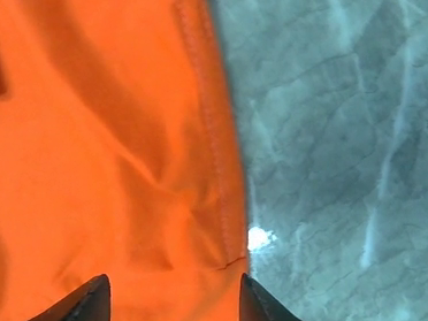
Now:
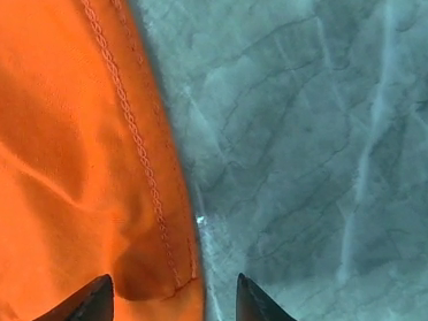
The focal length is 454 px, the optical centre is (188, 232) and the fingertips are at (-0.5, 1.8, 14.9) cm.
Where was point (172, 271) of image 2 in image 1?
[226, 247]
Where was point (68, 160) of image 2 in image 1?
[155, 149]
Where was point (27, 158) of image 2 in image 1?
[126, 143]
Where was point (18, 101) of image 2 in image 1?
[123, 102]
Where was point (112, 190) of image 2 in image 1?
[186, 175]
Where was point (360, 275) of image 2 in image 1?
[380, 263]
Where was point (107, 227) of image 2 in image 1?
[179, 205]
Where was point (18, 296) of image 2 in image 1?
[91, 266]
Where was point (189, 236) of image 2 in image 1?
[241, 219]
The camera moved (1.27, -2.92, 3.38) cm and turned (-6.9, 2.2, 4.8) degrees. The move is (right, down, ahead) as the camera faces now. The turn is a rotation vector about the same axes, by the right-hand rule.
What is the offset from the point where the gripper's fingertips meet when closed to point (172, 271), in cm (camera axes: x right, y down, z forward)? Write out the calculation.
In image 1: (226, 247)
Lens distortion: small
Without the rotation = (226, 247) rotated by (6.9, -2.2, -4.8) degrees = (207, 190)
Parallax in y = 190 - 271 = -81 px
Pixels from centre = 190 - 232 = -42 px
Depth = (focal length × move down - pixels from centre × move ahead) / parallax = (454 × (-2.92) - (-42) × 3.38) / (-81) = (-1325.68 - (-141.96)) / (-81) = -1183.72 / (-81) = 14.6 cm
Right of the camera = (x - centre x) × depth / focal length = (172 - 188) × 14.6 / 454 = -0.5 cm
Down from the camera = (y - centre y) × depth / focal length = (271 - 232) × 14.6 / 454 = 1.3 cm
From the fingertips = (right, down, depth) - fingertips = (-0.5, 1.3, 14.6) - (-0.5, 1.8, 14.9) = (0.0, -0.5, -0.3) cm
Between the fingers? yes
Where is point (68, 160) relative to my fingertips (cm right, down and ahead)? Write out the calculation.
In image 1: (155, 149)
Lens distortion: small
Without the rotation = (155, 149) rotated by (6.9, -2.2, -4.8) degrees = (127, 95)
Parallax in y = 95 - 160 = -65 px
Pixels from centre = 95 - 232 = -137 px
Depth = (focal length × move down - pixels from centre × move ahead) / parallax = (454 × (-2.92) - (-137) × 3.38) / (-65) = (-1325.68 - (-463.06)) / (-65) = -862.62 / (-65) = 13.3 cm
Right of the camera = (x - centre x) × depth / focal length = (68 - 188) × 13.3 / 454 = -3.5 cm
Down from the camera = (y - centre y) × depth / focal length = (160 - 232) × 13.3 / 454 = -2.1 cm
From the fingertips = (right, down, depth) - fingertips = (-3.5, -2.1, 13.3) - (-0.5, 1.8, 14.9) = (-3.0, -3.9, -1.6) cm
Between the fingers? no
